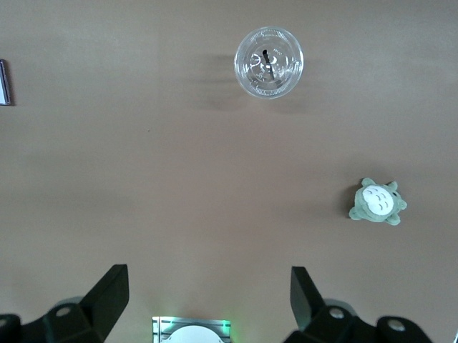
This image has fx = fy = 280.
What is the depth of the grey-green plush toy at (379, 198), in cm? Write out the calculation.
Actual span ≈ 7.6 cm
Opposite edges: (376, 222), (381, 184)
Span in pixels = √((381 - 376)² + (222 - 184)²) = 38 px
Distance from the camera = focal length · actual span / span in pixels = 280 · 7.6 / 38 = 56.0 cm
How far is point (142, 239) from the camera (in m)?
0.63
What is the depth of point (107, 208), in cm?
61.0
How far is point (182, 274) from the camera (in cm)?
65.3
